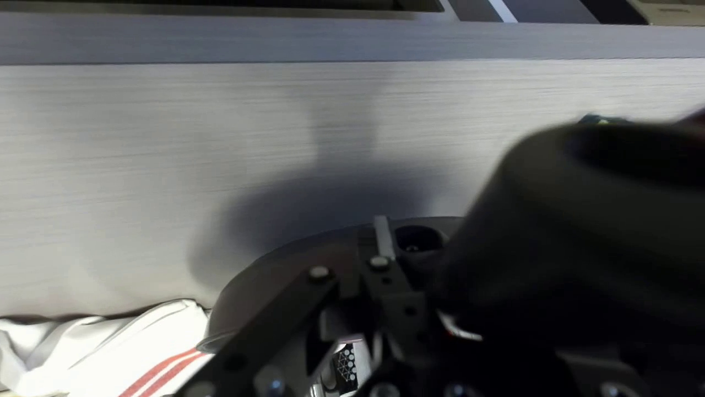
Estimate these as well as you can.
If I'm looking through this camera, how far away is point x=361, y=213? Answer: 37cm
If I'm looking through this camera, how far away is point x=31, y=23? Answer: 18cm
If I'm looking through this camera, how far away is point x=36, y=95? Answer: 19cm
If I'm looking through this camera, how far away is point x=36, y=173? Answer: 23cm
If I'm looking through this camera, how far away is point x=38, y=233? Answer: 28cm
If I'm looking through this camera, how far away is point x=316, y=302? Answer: 11cm
